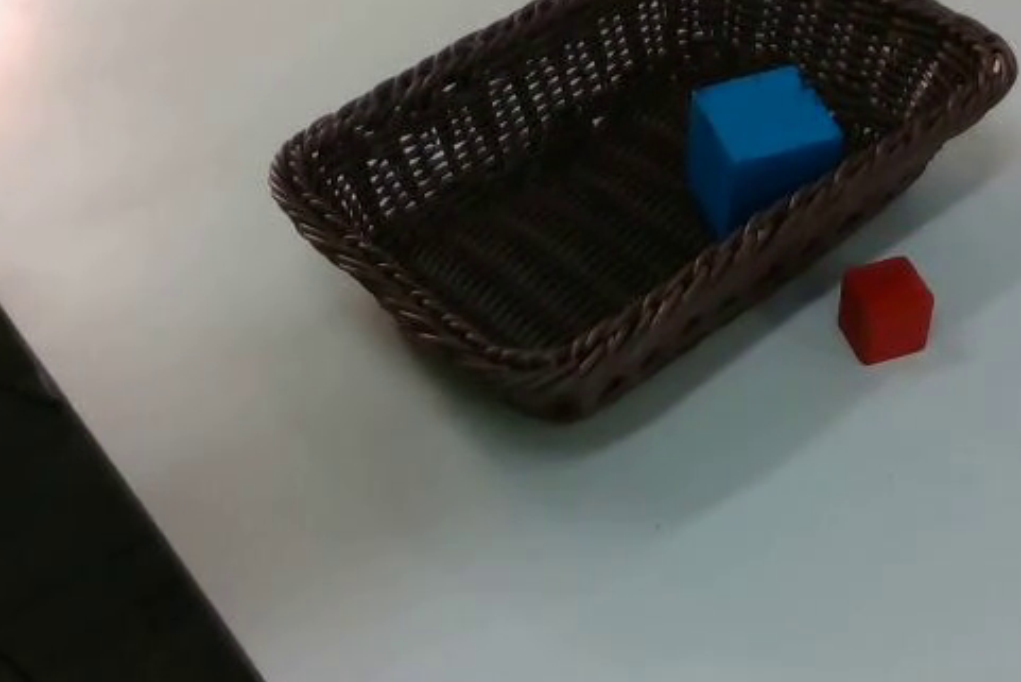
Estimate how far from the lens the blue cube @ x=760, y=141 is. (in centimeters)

Somewhere near 53.6 cm.

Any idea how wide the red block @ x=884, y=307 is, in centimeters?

Around 3.7 cm, I'd say.

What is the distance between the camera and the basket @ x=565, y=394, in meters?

0.475 m, roughly.

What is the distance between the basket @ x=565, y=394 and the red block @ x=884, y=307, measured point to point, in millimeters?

Straight line: 139 mm.

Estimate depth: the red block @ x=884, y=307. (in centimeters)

Its depth is about 51.6 cm.

